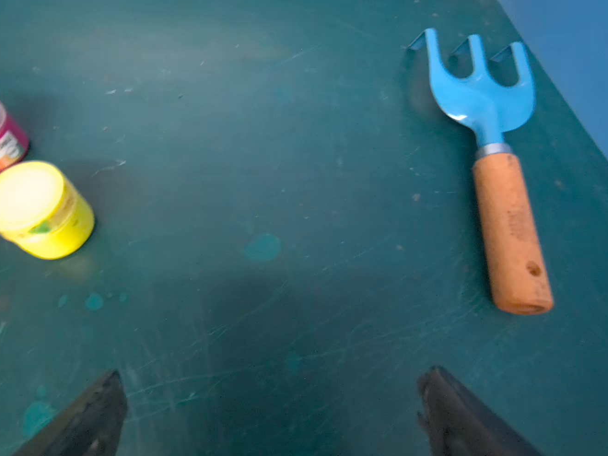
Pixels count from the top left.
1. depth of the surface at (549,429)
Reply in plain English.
The distance between the lens and the surface at (549,429) is 6.2 inches.
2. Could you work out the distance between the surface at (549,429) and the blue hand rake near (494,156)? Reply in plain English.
A string stretched from the surface at (549,429) to the blue hand rake near (494,156) would measure 5.2 inches.
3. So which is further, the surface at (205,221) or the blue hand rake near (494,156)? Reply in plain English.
Out of the surface at (205,221) and the blue hand rake near (494,156), the one further from the camera is the blue hand rake near (494,156).
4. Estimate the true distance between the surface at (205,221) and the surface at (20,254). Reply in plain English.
Taking depth into account, the surface at (205,221) and the surface at (20,254) are 3.8 inches apart.
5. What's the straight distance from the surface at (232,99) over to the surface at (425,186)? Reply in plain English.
distance from the surface at (232,99) to the surface at (425,186) is roughly 5.6 inches
